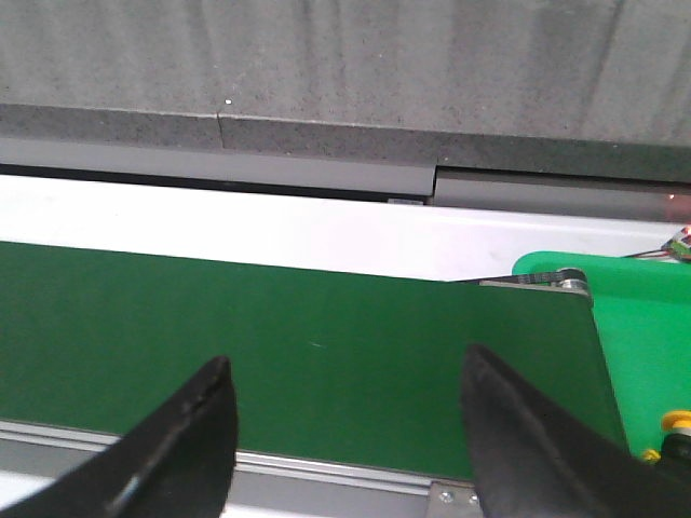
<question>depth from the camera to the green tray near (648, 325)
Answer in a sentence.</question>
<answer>Seen from the camera, the green tray near (648, 325) lies at a depth of 0.448m.</answer>
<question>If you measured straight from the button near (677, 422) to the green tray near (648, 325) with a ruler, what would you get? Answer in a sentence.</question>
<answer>Going straight from the button near (677, 422) to the green tray near (648, 325) covers 0.111m.</answer>
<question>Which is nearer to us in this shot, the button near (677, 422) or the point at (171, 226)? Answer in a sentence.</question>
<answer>In the comparison between the button near (677, 422) and the point at (171, 226), the closer to the camera is the button near (677, 422).</answer>
